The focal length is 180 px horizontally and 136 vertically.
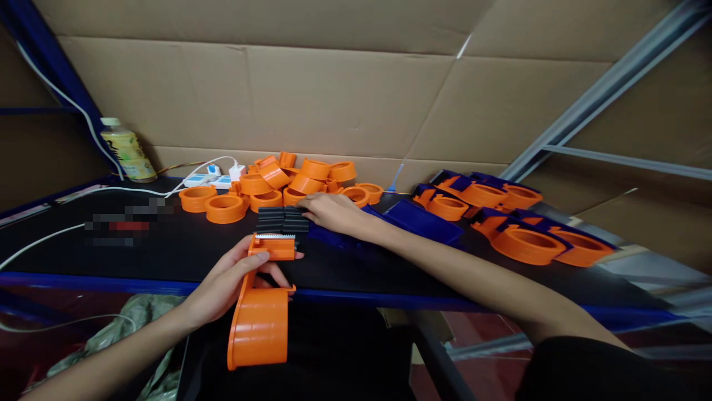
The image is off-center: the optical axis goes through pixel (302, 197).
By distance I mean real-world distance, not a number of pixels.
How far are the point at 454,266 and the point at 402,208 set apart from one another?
16.0cm

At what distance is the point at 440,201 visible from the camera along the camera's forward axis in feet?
1.512

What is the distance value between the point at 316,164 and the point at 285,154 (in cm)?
10.1

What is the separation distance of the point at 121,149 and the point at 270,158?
34.9cm

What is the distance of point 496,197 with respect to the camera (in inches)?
16.54

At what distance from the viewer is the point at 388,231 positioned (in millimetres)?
259

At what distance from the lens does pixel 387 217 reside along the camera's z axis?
37.5 cm

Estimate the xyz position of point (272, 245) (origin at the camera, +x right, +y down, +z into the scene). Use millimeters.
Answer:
(-41, 89, 246)

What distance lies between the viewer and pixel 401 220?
1.161ft

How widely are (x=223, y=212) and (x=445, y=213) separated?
0.526 meters

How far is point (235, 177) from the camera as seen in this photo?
463 mm

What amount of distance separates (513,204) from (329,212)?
507 millimetres

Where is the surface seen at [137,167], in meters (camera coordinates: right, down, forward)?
(-0.432, -0.102, 0.467)

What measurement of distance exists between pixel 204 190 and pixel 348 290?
0.383m

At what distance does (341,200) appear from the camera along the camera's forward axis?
0.295 meters

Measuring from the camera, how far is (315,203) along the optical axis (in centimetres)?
29.7

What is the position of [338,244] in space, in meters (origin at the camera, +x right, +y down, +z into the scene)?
(0.065, 0.113, 0.318)

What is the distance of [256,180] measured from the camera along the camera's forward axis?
404 millimetres
